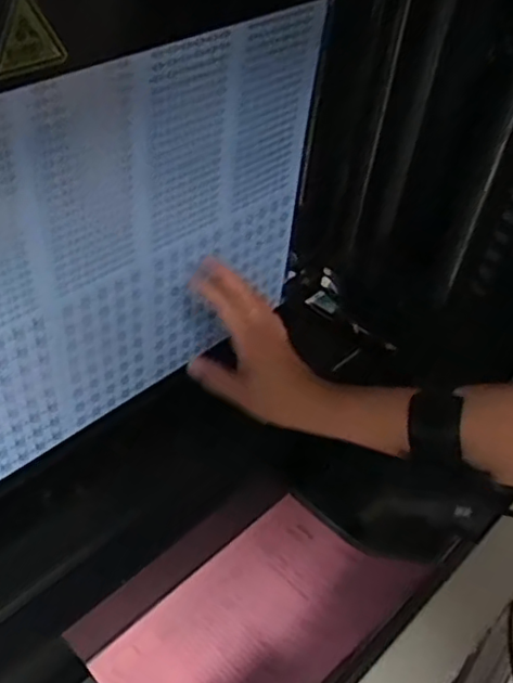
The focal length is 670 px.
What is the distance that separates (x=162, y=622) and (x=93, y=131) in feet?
1.585

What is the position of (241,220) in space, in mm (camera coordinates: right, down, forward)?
(-16, -119, 663)

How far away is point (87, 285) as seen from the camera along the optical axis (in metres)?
0.543

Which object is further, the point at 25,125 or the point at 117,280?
the point at 117,280

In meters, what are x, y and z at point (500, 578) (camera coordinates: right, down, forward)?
(0.204, 0.200, 0.586)

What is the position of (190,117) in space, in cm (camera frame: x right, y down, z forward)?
(-5.3, -17.8, 53.5)

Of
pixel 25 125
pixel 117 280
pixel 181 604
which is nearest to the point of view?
pixel 25 125

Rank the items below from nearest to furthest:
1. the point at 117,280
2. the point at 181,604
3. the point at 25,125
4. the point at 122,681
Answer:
the point at 25,125 → the point at 117,280 → the point at 122,681 → the point at 181,604

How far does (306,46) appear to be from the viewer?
1.929 feet

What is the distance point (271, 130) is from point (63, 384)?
0.298 meters

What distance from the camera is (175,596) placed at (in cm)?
70.0

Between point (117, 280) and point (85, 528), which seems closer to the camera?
point (117, 280)

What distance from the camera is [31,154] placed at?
43.8cm

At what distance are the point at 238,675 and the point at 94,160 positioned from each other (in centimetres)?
49.3

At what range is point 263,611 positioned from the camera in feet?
2.305

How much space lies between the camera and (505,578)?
58.6 centimetres

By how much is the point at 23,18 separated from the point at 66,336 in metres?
0.259

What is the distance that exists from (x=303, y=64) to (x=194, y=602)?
1.765 feet

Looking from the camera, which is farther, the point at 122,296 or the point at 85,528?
the point at 85,528

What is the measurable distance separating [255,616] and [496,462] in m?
0.338

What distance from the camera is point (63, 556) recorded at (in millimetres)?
657

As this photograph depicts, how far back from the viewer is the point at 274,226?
708 millimetres

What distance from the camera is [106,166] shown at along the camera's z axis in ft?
1.621
